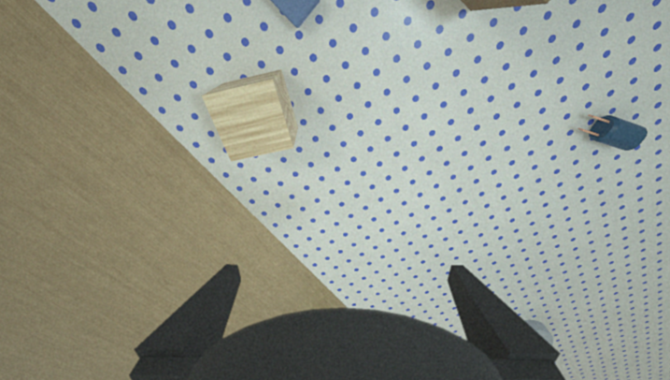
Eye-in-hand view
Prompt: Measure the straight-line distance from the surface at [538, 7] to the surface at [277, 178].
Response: 256 mm

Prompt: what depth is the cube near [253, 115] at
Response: 195 mm

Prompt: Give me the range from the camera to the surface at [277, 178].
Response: 276 mm

